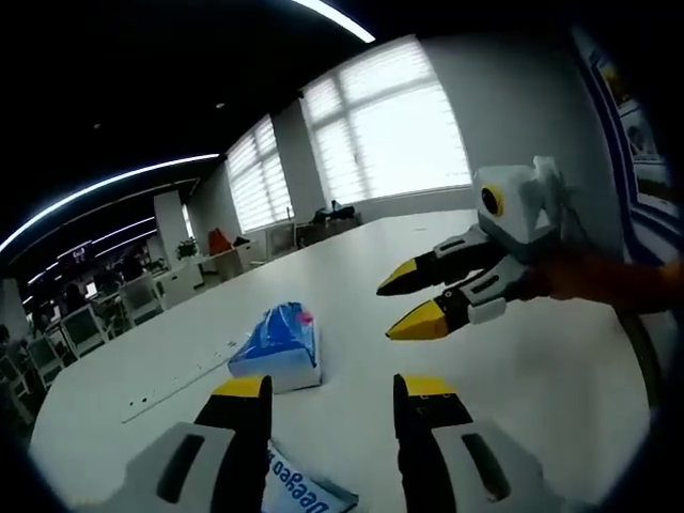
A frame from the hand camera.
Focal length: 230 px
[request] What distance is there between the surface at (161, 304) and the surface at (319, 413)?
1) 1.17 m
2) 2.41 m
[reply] 2
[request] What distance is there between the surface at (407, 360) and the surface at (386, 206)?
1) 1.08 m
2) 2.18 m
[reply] 2
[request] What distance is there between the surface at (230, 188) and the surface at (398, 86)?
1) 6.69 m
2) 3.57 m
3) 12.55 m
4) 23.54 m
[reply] 2
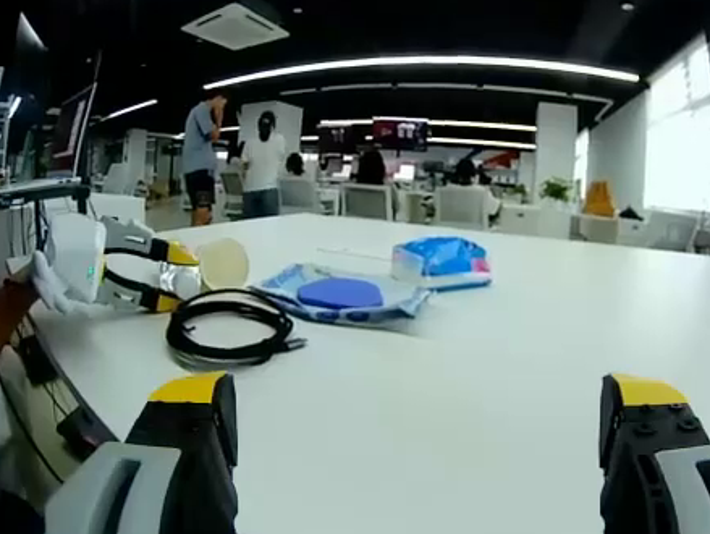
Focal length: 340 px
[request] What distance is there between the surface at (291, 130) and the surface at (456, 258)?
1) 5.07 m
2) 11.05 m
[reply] 1
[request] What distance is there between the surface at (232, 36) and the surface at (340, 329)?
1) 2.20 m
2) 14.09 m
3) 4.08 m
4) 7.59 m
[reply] 3
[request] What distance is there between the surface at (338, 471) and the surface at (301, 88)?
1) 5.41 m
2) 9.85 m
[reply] 1
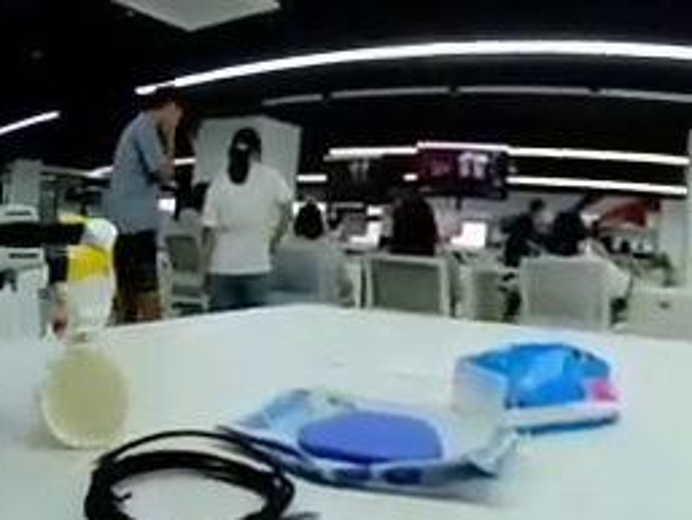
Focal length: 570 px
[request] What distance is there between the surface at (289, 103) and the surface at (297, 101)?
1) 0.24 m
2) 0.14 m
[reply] 2
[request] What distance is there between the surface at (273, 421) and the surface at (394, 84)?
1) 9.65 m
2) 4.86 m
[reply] 2
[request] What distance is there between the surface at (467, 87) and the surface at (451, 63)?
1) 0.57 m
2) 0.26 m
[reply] 2
